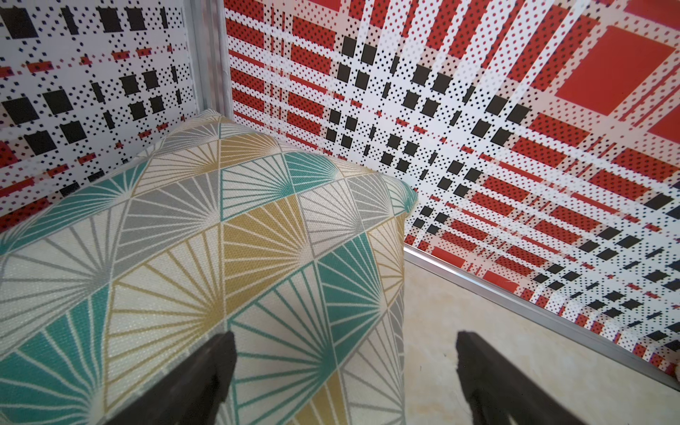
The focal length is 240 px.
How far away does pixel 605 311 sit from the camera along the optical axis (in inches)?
18.38

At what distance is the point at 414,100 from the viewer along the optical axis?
0.36m

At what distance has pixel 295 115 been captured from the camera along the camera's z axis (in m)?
0.44

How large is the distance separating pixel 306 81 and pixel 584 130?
40.0cm

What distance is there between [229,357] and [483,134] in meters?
0.40

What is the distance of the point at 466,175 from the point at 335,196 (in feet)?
0.85

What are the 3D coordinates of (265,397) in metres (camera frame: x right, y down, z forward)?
(-0.049, 0.108, 0.147)

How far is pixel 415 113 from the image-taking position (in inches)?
14.58

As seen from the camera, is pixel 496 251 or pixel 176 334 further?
pixel 496 251

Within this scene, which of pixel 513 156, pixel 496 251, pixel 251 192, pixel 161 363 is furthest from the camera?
pixel 496 251

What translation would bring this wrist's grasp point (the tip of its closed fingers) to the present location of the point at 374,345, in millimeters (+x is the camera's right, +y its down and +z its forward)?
(24, 51, 96)

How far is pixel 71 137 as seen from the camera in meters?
0.28

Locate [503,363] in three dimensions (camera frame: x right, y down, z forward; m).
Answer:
(0.050, 0.045, 0.074)

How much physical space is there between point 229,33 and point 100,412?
1.497ft

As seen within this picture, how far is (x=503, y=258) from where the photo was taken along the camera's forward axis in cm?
47.6

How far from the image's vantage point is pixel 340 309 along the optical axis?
7.42 inches

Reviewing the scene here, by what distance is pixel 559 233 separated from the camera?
408 millimetres

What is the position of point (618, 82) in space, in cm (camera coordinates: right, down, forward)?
(31.6, -13.8, 27.4)

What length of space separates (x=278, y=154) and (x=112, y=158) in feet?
0.84

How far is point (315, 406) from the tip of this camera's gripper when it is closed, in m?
0.09

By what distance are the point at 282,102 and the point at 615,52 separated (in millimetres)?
444

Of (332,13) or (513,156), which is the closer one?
(332,13)

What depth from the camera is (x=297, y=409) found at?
0.486 feet

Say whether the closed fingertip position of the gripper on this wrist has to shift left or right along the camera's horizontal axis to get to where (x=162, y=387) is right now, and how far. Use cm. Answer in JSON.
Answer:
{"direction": "left", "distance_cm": 5.1}

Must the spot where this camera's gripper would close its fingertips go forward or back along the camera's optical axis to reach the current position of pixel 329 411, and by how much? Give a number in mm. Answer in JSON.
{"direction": "forward", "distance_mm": 57}

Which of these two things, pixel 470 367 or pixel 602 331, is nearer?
pixel 470 367

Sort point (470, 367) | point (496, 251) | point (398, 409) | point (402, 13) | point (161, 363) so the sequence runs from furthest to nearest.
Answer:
point (496, 251) → point (402, 13) → point (398, 409) → point (161, 363) → point (470, 367)
